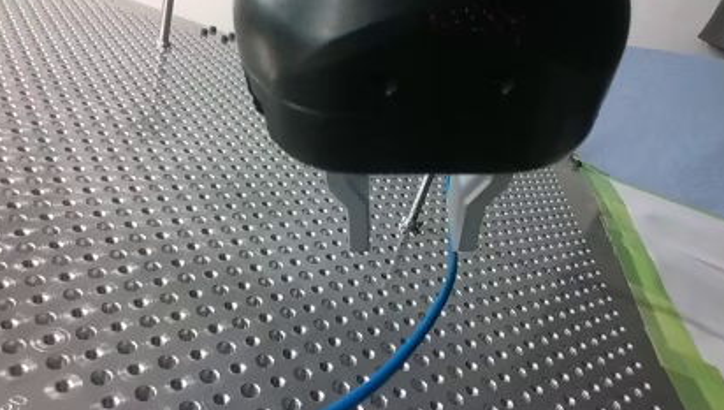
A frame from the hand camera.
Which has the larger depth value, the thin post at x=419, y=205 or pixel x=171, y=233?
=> thin post at x=419, y=205
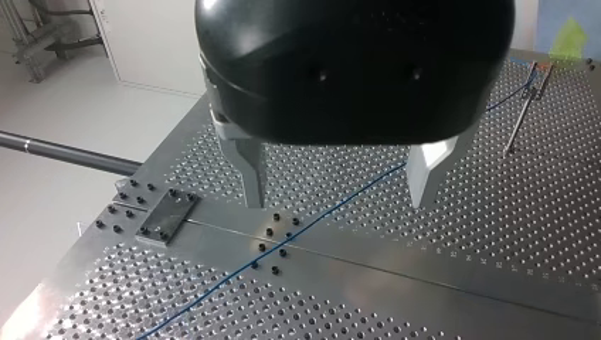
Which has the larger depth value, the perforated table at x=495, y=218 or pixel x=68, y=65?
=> pixel x=68, y=65
